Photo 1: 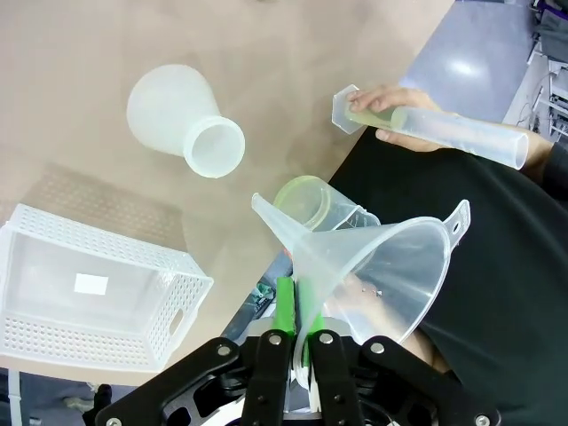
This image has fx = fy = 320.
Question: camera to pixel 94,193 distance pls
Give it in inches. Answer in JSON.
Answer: {"result_in": 13.8}

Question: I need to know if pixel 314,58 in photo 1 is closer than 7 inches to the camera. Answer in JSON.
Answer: {"result": false}

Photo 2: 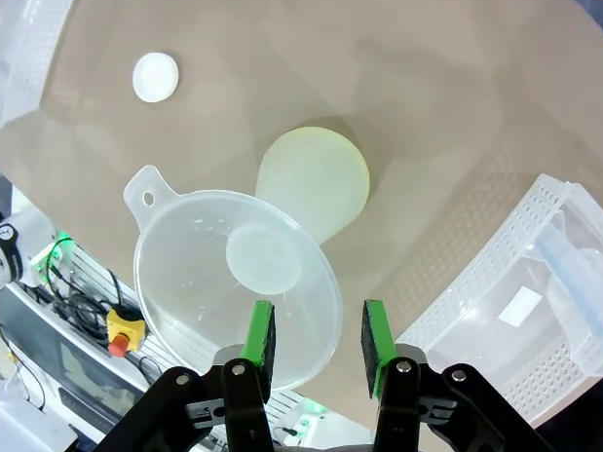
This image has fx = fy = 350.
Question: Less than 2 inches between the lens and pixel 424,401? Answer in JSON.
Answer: {"result": false}

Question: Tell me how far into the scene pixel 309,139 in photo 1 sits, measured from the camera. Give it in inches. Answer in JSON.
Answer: {"result_in": 19.3}

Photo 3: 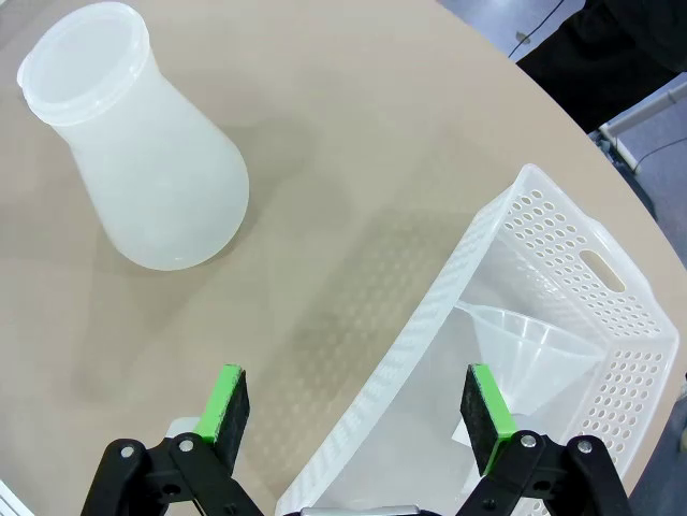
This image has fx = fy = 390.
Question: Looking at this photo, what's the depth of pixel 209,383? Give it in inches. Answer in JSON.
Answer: {"result_in": 9.5}

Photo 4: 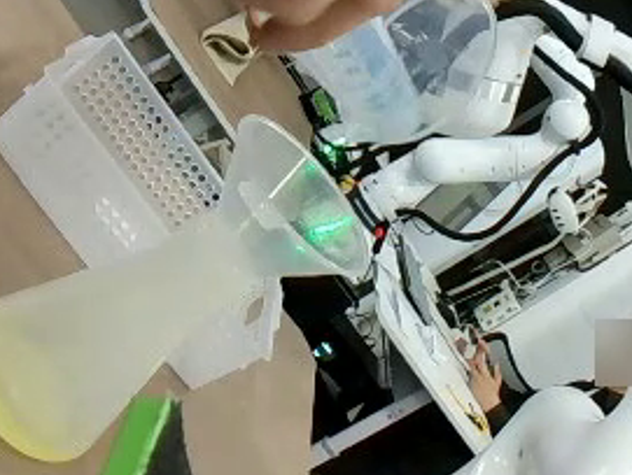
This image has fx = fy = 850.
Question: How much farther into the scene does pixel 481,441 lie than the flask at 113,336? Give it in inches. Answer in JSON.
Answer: {"result_in": 68.1}

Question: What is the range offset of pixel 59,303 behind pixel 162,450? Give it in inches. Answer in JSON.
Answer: {"result_in": 12.4}

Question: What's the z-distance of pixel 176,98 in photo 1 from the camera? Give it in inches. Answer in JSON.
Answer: {"result_in": 10.6}

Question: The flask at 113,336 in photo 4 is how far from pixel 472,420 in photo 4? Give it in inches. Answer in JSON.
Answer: {"result_in": 74.1}

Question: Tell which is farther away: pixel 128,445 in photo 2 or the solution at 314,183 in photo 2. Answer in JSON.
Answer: {"result": "solution at 314,183 in photo 2"}

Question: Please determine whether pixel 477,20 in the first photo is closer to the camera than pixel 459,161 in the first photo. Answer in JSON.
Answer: {"result": false}

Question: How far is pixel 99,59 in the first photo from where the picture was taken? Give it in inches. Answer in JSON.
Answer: {"result_in": 10.9}

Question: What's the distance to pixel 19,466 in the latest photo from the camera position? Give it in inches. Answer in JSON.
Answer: {"result_in": 17.6}

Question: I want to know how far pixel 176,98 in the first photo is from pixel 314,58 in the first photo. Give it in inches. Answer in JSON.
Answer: {"result_in": 9.4}

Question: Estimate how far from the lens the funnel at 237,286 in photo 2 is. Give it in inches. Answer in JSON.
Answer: {"result_in": 7.9}

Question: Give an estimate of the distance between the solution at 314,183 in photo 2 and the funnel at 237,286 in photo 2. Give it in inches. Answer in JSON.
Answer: {"result_in": 6.0}

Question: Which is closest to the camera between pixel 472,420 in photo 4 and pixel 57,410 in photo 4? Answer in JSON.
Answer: {"result": "pixel 57,410 in photo 4"}

